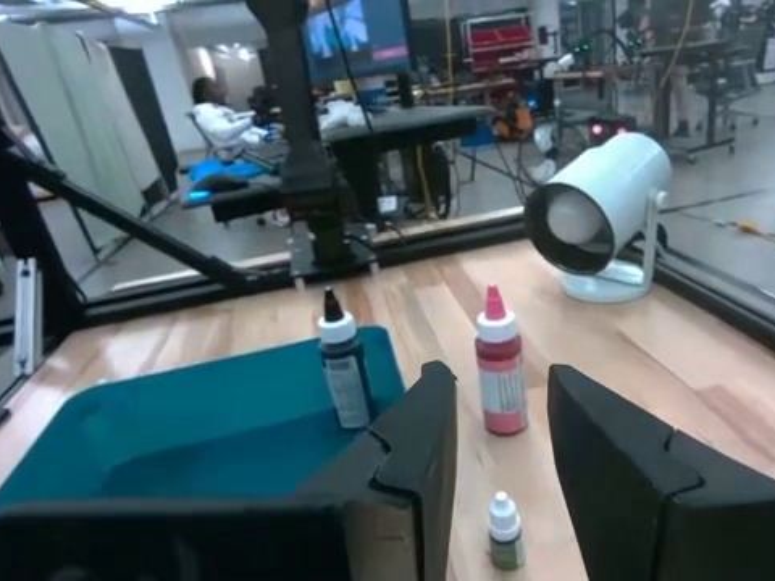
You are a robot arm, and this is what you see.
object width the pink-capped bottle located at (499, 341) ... 30 millimeters
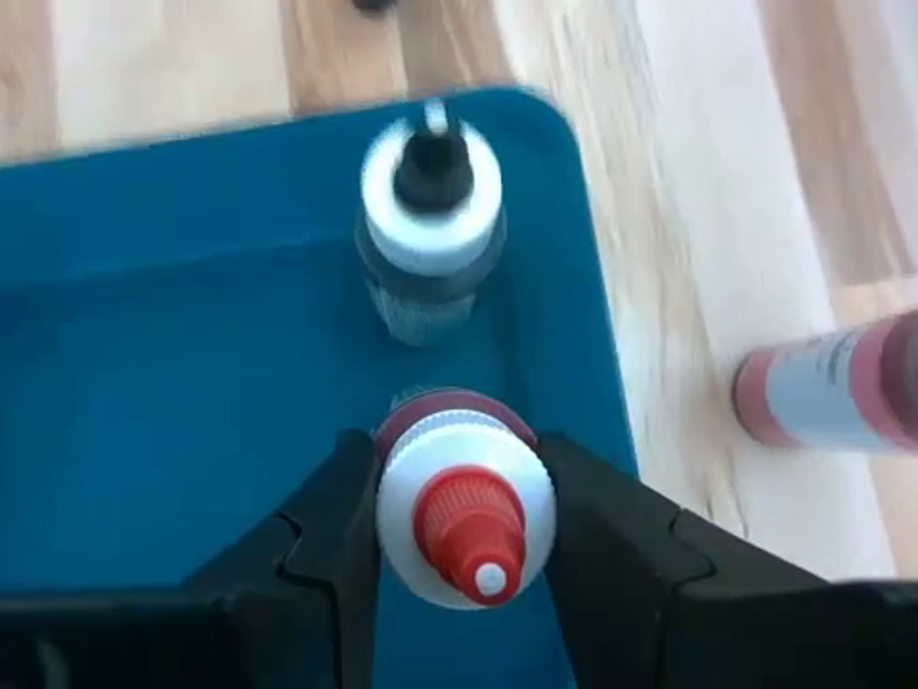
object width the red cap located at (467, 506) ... 14 millimeters
